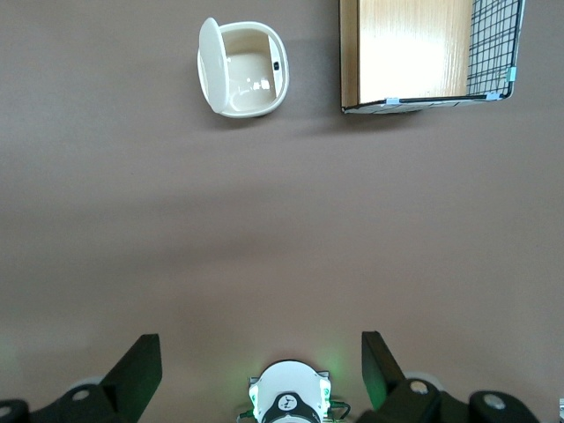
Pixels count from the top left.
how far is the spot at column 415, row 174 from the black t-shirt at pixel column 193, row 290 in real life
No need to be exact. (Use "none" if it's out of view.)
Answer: none
